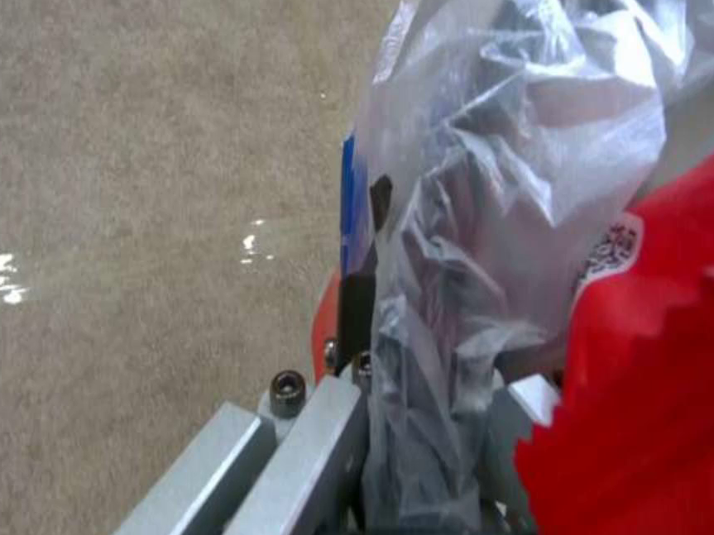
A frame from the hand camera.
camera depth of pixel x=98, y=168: 18.4 inches
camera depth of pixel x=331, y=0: 28.8 inches
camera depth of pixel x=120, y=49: 21.2 inches
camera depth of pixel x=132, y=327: 16.4 inches
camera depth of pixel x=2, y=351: 14.6 inches
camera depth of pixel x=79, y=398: 14.9 inches
